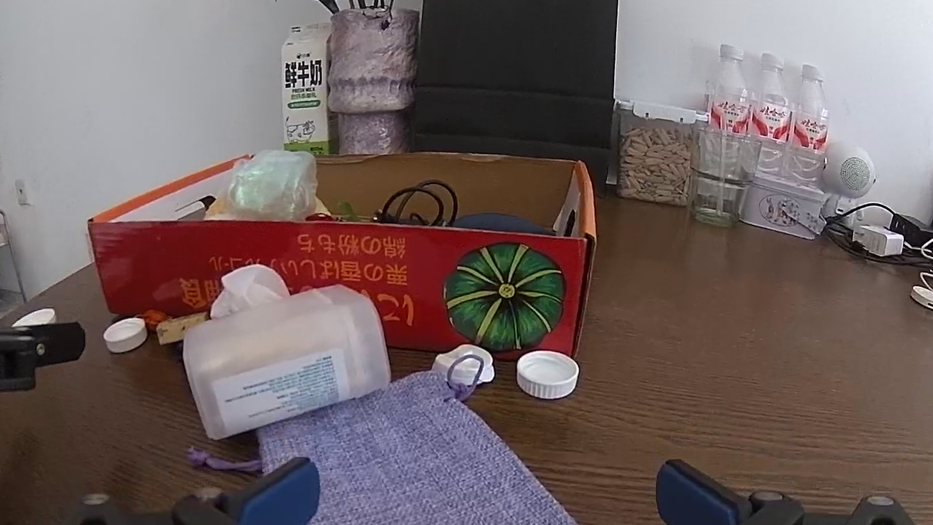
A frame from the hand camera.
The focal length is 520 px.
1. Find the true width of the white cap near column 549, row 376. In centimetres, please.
Around 3.0 centimetres, I'd say.
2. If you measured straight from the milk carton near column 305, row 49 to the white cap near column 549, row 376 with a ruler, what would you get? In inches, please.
Approximately 25.7 inches.
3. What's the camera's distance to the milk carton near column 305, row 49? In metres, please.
The camera is 0.630 metres from the milk carton near column 305, row 49.
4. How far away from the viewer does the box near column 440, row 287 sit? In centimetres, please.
The depth is 25.4 centimetres.
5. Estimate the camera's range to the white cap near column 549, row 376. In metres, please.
It's 0.248 metres away.
